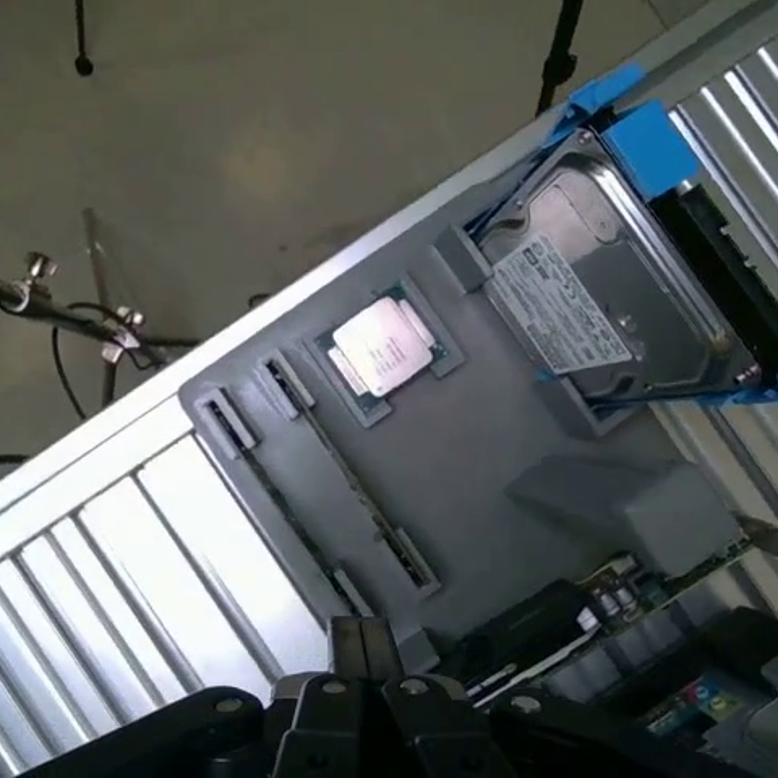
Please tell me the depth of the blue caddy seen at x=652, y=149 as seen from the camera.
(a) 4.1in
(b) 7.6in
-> b
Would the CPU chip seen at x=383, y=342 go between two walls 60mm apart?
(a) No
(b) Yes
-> b
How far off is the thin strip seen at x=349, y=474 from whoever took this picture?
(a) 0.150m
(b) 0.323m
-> b
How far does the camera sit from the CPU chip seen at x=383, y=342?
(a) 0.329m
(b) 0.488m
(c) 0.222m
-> a
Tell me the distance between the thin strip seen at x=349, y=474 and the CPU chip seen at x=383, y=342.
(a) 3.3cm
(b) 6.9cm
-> b
